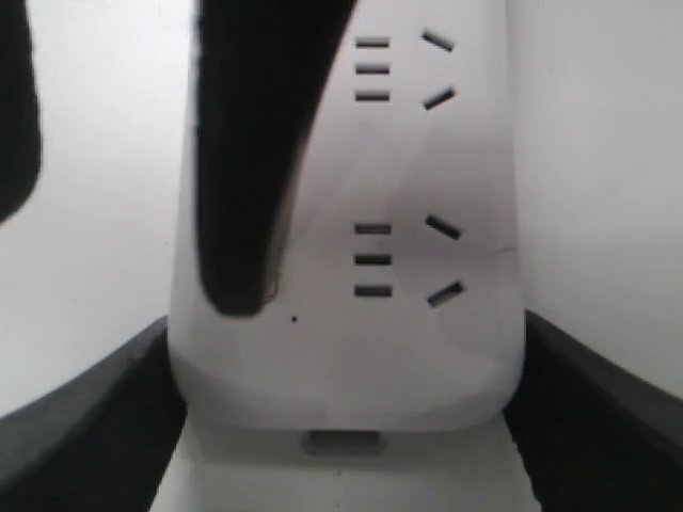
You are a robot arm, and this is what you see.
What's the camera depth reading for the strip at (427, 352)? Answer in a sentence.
It's roughly 10.0 centimetres from the lens.
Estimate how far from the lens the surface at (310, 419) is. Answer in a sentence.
It's roughly 9.8 centimetres from the lens.
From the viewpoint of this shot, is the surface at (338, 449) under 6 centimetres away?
no
